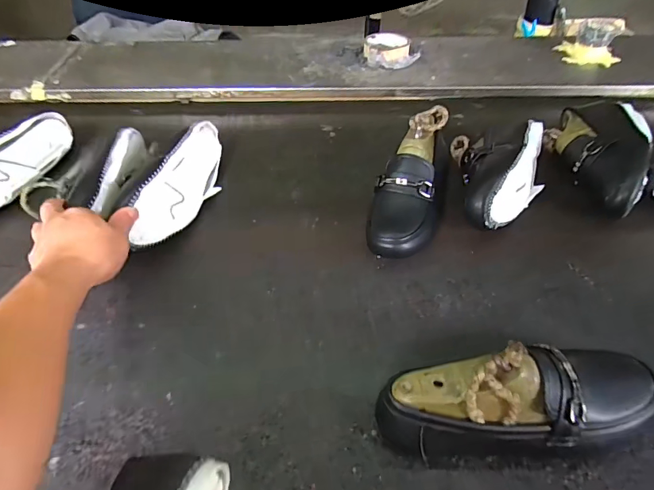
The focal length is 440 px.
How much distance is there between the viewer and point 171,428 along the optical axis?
1.282 feet

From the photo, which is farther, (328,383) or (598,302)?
(598,302)

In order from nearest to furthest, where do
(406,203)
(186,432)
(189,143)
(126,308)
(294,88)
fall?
(186,432), (126,308), (406,203), (189,143), (294,88)

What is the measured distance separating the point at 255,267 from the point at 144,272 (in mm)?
130

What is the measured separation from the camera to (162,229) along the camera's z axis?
517 mm

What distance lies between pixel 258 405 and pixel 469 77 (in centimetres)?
66.7

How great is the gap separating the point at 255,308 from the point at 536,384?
282 millimetres

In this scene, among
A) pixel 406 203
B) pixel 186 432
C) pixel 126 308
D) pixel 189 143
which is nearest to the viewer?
pixel 186 432

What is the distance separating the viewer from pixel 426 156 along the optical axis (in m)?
0.56

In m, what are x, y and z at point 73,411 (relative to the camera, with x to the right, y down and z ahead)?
(-0.238, 0.156, 0.399)

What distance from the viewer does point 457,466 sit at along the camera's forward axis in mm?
375

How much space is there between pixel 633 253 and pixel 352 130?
42.5 centimetres

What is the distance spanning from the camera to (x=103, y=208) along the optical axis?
50.3 centimetres

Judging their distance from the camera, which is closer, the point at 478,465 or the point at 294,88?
the point at 478,465

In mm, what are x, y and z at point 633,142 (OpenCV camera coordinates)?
(383, -128, 563)

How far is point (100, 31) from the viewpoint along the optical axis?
1.36 m

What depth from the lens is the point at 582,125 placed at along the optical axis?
0.65 meters

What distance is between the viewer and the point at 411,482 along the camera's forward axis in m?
0.36

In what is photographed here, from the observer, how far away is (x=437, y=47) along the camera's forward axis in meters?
0.88

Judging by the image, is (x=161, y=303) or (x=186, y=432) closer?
(x=186, y=432)

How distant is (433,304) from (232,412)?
0.24m

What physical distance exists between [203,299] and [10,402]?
10.12 inches

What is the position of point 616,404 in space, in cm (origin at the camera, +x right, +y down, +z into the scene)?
(24.5, 13.5, 38.1)
